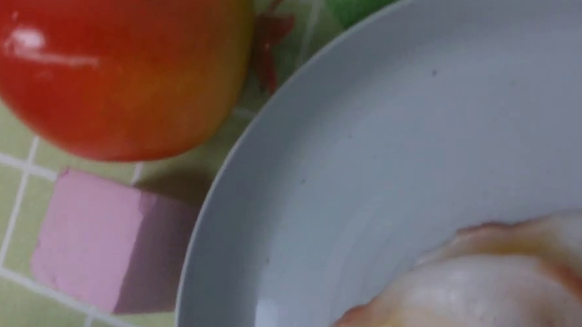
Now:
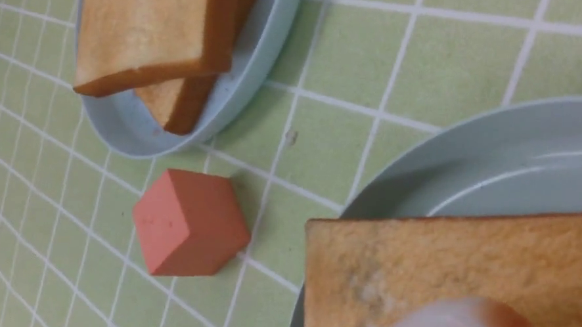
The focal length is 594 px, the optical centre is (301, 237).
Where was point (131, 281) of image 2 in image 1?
out of view
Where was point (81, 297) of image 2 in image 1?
out of view
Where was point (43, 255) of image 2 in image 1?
out of view
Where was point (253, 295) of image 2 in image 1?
out of view
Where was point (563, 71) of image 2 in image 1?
[26, 314]
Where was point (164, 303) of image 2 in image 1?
out of view
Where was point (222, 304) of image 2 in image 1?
out of view
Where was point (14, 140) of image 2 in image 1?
out of view
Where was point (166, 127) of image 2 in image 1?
out of view
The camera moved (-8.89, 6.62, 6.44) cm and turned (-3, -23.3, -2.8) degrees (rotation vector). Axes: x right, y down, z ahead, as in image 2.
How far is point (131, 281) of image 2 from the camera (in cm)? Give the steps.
Match in image 1: out of view, so can't triangulate
Estimated depth ≈ 35.2 cm
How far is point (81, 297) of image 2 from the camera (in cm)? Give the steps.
Match in image 1: out of view, so can't triangulate
Estimated depth ≈ 39.2 cm
